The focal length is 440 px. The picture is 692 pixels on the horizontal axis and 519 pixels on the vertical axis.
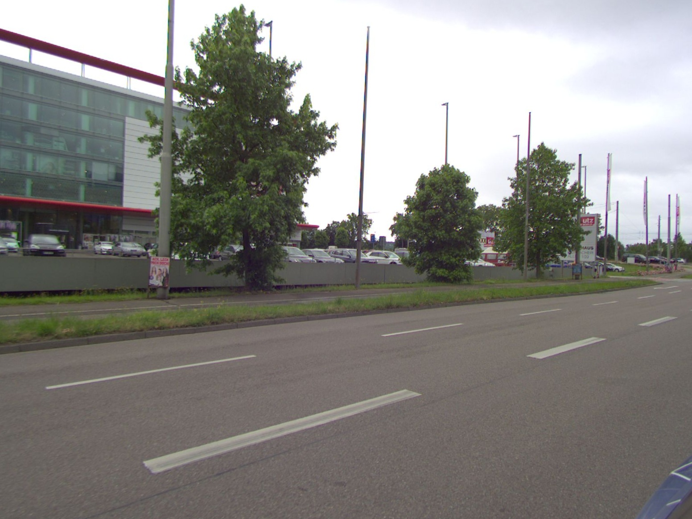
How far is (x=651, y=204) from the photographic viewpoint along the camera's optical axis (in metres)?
53.6

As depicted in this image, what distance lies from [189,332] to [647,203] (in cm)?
5886

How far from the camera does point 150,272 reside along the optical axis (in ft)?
43.3

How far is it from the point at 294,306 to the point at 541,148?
2875 centimetres

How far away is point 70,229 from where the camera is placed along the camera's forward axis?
60935mm

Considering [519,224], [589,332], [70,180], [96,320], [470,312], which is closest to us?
[96,320]

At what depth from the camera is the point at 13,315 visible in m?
9.53

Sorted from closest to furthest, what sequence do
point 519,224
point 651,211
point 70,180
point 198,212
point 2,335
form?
1. point 2,335
2. point 198,212
3. point 519,224
4. point 651,211
5. point 70,180

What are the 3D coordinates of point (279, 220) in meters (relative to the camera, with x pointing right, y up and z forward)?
(-2.25, 1.27, 14.88)

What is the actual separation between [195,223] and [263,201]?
2.26 meters

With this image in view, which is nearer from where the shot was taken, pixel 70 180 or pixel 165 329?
pixel 165 329

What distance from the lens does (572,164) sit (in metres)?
34.1

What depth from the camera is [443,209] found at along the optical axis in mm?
24183

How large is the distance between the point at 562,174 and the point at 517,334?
1092 inches

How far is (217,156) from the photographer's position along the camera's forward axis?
15808mm

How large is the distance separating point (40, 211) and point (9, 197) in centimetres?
713

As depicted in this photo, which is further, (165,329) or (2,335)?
(165,329)

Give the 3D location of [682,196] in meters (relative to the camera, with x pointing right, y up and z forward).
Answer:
(47.09, 8.53, 63.68)

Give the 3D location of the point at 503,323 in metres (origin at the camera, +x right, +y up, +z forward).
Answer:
(3.87, -1.51, 11.09)

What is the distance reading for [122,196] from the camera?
67281 mm

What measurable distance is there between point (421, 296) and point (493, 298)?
4.16 meters

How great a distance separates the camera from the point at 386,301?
13.5m

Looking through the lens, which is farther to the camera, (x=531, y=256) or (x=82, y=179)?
(x=82, y=179)
